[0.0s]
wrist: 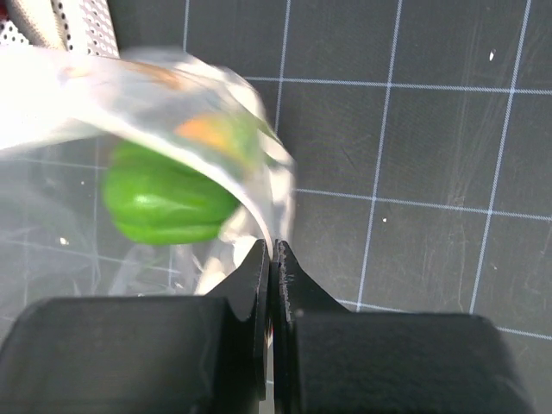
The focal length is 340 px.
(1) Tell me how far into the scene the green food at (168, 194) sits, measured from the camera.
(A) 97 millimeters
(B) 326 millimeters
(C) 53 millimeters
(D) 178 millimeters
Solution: D
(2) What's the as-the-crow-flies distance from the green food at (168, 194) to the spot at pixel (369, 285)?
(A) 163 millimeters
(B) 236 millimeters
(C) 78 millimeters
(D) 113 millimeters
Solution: B
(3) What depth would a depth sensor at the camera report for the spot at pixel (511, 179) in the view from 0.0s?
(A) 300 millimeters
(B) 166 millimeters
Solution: A
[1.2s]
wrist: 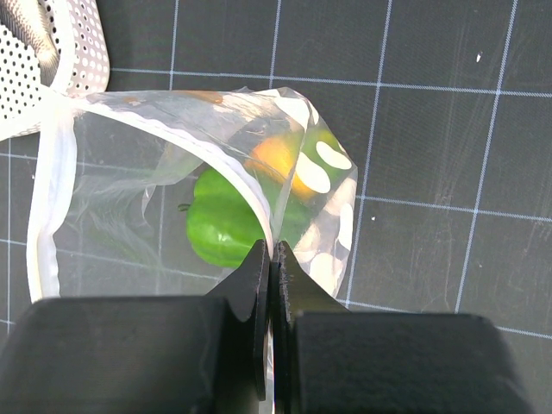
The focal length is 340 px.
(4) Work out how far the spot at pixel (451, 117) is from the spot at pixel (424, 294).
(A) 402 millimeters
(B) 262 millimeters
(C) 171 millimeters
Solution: C
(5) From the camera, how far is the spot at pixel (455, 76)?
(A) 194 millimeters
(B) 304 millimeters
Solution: B
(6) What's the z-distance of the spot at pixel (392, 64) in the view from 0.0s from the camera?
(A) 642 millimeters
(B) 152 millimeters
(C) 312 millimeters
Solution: C
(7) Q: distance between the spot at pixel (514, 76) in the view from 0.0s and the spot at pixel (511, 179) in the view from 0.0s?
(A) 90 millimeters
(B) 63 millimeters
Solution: A
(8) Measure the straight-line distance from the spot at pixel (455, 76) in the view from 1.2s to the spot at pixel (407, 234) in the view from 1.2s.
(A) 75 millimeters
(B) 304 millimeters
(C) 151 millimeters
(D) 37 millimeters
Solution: C
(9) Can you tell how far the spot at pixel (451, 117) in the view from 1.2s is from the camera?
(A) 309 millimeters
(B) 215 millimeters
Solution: A
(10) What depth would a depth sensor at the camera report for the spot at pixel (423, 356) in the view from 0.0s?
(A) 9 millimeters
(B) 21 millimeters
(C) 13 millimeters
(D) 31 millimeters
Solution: D
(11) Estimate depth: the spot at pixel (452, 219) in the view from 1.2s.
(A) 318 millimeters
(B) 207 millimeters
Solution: A
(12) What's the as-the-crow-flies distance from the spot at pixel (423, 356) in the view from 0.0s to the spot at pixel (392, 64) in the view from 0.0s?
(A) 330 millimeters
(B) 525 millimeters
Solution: A
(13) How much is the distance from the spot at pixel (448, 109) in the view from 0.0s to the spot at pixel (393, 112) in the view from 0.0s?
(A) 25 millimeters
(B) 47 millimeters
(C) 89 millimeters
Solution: B
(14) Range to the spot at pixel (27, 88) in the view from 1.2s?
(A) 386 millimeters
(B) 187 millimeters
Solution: A
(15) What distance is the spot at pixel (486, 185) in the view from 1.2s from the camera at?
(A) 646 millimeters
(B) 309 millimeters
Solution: B
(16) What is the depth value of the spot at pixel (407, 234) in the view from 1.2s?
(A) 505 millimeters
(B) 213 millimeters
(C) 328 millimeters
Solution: C
